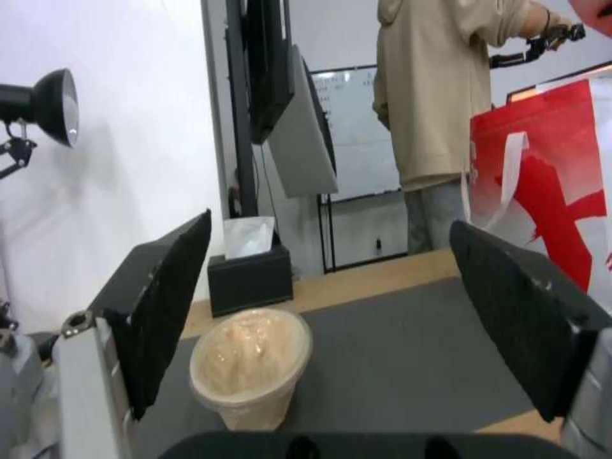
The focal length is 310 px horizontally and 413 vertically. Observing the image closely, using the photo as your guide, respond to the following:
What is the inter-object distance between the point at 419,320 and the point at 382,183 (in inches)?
106.53

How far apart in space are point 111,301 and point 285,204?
124.92 inches

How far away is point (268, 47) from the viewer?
0.893m

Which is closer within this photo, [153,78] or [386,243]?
[153,78]

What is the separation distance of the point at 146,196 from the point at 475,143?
0.812 metres

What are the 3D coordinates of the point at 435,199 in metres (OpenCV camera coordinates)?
(0.529, -0.099, 1.268)

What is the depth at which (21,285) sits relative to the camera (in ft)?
2.675

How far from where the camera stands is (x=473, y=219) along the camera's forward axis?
23.80 inches

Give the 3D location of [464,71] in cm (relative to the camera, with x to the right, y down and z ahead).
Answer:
(60.3, -46.0, 117.2)

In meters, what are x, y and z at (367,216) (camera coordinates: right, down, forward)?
(0.654, -0.124, 3.309)

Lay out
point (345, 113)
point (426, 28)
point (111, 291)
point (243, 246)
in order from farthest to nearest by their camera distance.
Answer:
point (345, 113) → point (426, 28) → point (243, 246) → point (111, 291)

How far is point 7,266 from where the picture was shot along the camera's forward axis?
807 mm

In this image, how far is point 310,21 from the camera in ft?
10.297

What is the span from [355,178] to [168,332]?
311.7 centimetres

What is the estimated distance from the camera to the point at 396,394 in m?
0.401

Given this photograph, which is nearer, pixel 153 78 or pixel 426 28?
pixel 153 78

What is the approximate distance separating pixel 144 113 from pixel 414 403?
2.727 ft

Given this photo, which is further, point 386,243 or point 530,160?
point 386,243

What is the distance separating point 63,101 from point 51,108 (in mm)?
23

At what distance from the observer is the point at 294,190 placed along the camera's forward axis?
2.238m

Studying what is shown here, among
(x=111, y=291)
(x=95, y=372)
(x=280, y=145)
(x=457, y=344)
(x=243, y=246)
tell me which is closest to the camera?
(x=95, y=372)

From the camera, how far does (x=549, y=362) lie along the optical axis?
8.0 centimetres

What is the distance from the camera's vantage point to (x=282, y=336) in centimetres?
46.8
